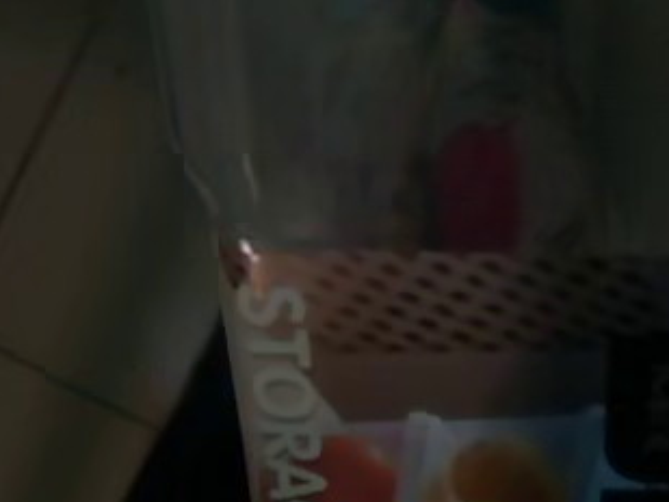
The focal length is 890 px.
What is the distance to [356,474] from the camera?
6.2 centimetres

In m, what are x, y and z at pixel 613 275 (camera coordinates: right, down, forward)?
(0.019, 0.002, 0.057)

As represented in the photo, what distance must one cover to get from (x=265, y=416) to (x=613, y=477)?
0.081ft

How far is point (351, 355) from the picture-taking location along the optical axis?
6.1 centimetres

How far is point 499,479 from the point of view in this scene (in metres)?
0.061

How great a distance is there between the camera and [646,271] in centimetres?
5.7

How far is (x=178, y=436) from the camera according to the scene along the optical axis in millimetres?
68

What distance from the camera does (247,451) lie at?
6.4cm

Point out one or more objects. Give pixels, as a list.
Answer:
- clear plastic storage container (462,453)

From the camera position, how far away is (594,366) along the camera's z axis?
0.192ft

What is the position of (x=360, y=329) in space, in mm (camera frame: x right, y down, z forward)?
(2, 5, 60)

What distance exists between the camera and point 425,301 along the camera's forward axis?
0.060m
